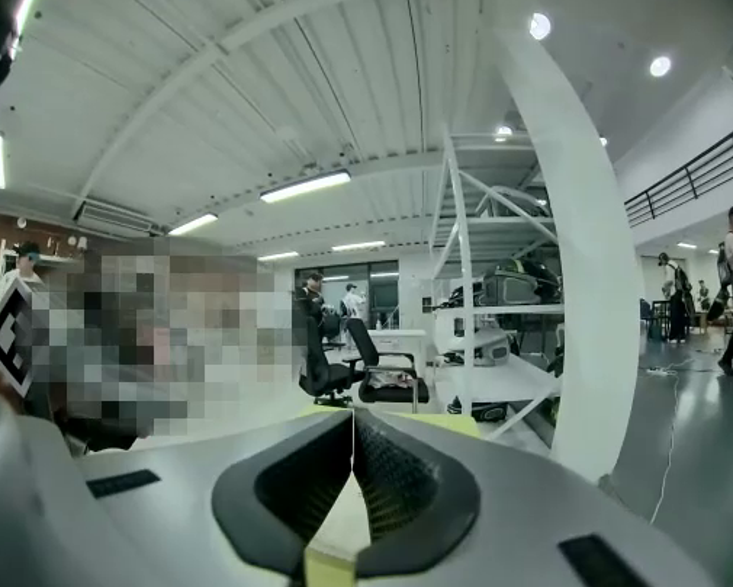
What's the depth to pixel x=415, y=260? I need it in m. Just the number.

5.163

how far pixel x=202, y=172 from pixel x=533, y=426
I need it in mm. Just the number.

4231

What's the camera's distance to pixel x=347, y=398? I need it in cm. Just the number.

207.5

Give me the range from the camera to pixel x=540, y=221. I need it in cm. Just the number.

88.5

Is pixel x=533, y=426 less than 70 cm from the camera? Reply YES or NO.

NO

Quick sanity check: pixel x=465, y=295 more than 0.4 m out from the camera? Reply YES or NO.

YES

